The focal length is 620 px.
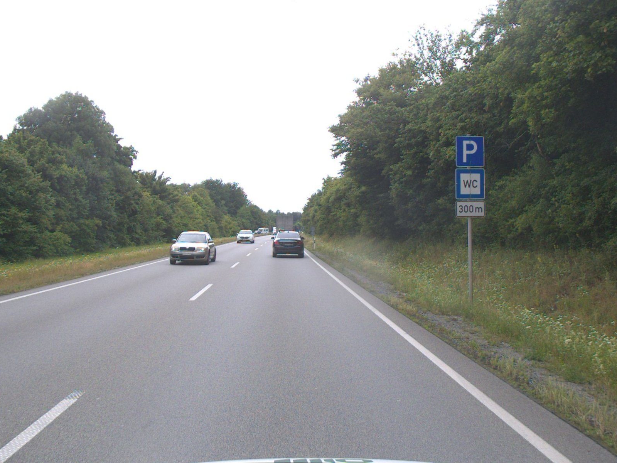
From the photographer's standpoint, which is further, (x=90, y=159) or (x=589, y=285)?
(x=90, y=159)

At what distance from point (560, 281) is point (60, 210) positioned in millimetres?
38116

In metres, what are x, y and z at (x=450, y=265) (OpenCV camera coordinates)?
(5.27, 1.20, 23.21)

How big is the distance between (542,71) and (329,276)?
9678mm

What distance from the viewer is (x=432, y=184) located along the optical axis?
93.5 ft

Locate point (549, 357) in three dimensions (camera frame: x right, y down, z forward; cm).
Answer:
(306, 153, 802)

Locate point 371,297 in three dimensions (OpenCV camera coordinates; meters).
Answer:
(1.49, 1.48, 14.71)

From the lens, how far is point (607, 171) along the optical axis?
1353 centimetres

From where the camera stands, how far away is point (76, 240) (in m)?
46.0

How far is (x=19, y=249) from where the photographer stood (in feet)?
122

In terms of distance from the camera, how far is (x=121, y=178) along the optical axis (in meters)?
62.6

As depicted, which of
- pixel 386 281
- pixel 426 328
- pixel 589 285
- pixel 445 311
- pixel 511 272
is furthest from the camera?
pixel 386 281

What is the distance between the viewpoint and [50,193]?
38.3 meters

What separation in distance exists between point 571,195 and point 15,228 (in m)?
31.2

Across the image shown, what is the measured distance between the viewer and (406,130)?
2841 cm

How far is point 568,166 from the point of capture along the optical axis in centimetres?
1555

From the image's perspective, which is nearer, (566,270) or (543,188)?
(566,270)

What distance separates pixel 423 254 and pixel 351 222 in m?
33.6

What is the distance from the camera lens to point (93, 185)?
164 ft

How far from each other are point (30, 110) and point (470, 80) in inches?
2035

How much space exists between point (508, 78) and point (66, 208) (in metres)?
37.2

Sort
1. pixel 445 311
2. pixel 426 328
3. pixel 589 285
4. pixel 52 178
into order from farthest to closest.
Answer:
1. pixel 52 178
2. pixel 589 285
3. pixel 445 311
4. pixel 426 328

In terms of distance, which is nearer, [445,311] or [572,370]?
[572,370]
